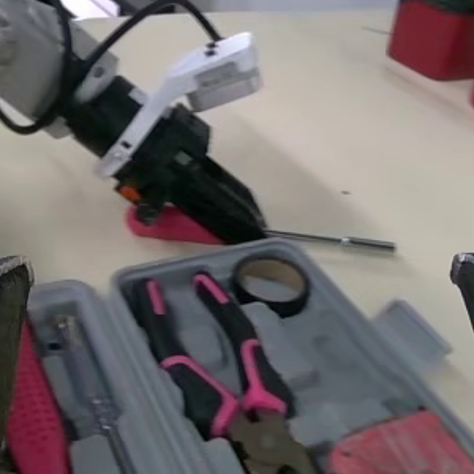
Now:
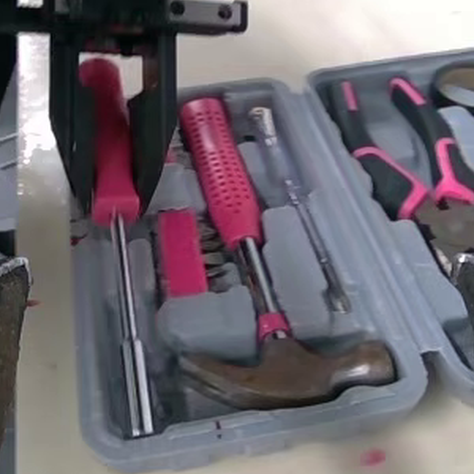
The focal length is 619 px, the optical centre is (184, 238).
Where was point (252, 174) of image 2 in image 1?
[57, 397]
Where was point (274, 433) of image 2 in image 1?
out of view
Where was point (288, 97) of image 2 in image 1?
[94, 301]
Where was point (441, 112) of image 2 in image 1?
[244, 310]
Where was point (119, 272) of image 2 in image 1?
out of view
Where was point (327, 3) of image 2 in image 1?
hidden
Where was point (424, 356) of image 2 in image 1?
out of view
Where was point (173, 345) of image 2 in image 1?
out of view
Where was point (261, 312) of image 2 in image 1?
out of view
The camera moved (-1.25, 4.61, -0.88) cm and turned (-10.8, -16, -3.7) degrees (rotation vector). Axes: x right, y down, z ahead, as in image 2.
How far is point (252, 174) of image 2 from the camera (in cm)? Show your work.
Same point in image 1: (57, 397)
Lens distortion: small
Corrected for the turn = (57, 397) rotated by (10.8, 16, 3.7) degrees = (227, 272)
Parallax in y = 272 - 174 = 98 px
Pixels from centre = 272 - 238 = 34 px
Depth = (focal length * move down - pixels from centre * move ahead) / parallax = (619 * 4.61 - 34 * (-0.88)) / 98 = (2853.59 - (-29.92)) / 98 = 2883.51 / 98 = 29.4 cm
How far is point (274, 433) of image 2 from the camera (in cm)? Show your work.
Same point in image 1: out of view, so can't triangulate
Depth: about 20.7 cm
